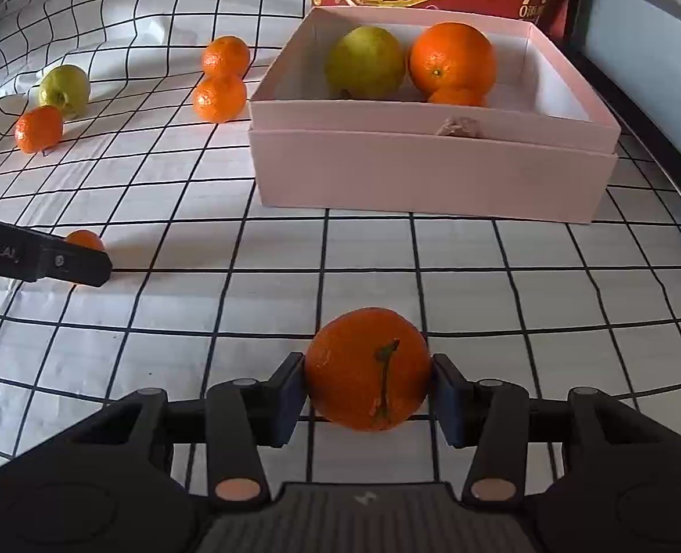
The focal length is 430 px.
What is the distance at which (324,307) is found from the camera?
7.84 inches

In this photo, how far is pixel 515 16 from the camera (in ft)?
0.993

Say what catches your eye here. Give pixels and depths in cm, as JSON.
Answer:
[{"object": "pink box", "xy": [420, 172], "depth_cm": 21.6}, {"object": "green fruit", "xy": [364, 61], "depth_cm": 28.5}, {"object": "mandarin", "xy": [367, 363], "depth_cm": 11.6}]

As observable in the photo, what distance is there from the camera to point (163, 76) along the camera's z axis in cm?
40.0

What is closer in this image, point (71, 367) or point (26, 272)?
point (26, 272)

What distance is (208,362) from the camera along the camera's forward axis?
18.2 cm

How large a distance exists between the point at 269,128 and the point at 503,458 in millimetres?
187

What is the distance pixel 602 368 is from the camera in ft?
0.552

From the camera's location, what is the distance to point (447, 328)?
18.8 centimetres

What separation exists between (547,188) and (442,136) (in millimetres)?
68

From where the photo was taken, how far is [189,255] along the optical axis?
225 mm

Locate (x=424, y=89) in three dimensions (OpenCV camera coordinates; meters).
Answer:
(0.060, -0.137, 0.292)

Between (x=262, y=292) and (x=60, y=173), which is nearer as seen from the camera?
(x=262, y=292)

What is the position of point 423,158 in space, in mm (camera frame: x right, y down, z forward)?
(42, -59, 210)

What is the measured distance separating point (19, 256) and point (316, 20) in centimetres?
29.8

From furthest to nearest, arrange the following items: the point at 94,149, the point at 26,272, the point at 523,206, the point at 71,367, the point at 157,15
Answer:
1. the point at 157,15
2. the point at 94,149
3. the point at 523,206
4. the point at 71,367
5. the point at 26,272

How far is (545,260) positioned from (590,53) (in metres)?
0.269

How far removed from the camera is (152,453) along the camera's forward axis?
0.216ft
